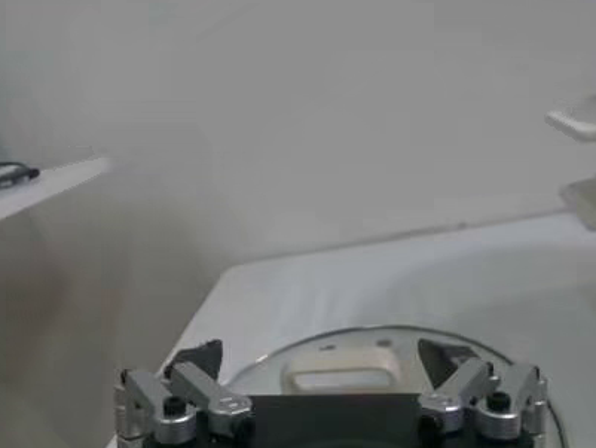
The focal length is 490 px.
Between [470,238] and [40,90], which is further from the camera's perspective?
[40,90]

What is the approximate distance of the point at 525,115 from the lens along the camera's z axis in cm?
62.8

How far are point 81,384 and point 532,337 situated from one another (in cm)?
78.3

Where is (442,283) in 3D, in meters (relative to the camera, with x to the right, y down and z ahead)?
(0.162, 0.067, 0.549)

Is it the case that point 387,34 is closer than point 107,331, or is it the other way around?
point 387,34

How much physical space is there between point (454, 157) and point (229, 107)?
0.314m

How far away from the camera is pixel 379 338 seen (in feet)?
1.532

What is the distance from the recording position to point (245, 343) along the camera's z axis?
1.721 ft

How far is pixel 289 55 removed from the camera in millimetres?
651

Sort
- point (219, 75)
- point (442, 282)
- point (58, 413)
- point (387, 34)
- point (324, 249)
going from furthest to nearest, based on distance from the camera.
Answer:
point (58, 413), point (324, 249), point (219, 75), point (387, 34), point (442, 282)

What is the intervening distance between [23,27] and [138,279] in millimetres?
404

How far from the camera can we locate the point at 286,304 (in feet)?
1.929

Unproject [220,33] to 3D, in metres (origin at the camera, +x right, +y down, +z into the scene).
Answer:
(-0.103, -0.253, 0.654)

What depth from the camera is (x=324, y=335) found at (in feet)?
1.619

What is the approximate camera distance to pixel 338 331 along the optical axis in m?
0.494

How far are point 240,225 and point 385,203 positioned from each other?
0.716 ft

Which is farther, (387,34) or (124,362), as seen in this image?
(124,362)

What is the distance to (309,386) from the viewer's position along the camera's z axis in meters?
0.355

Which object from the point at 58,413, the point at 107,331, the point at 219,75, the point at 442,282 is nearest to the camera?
the point at 442,282

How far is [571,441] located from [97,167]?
56.3cm

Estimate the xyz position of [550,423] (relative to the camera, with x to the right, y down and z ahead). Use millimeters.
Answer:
(173, 136, 329)

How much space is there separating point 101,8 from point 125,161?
0.694 ft

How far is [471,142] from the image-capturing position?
648 mm
